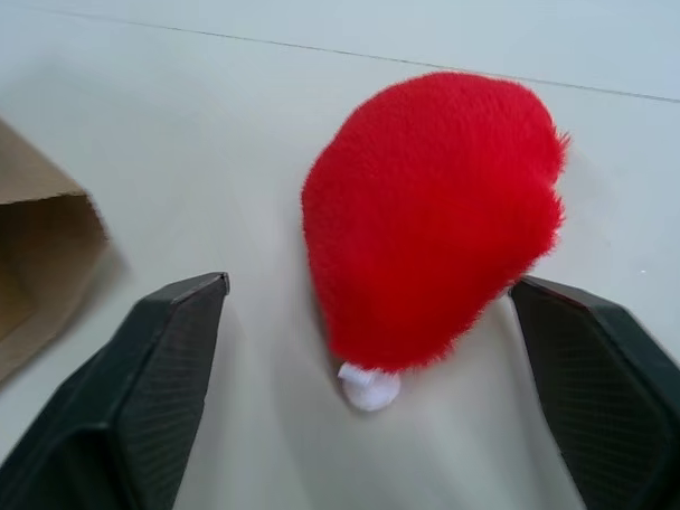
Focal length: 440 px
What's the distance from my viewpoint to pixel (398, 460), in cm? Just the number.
9.5
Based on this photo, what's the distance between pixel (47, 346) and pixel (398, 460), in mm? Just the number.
94
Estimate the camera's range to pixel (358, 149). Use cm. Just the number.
10.3
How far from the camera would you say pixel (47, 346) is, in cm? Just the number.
11.5
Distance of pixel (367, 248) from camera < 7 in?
Yes.
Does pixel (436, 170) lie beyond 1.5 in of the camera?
Yes.
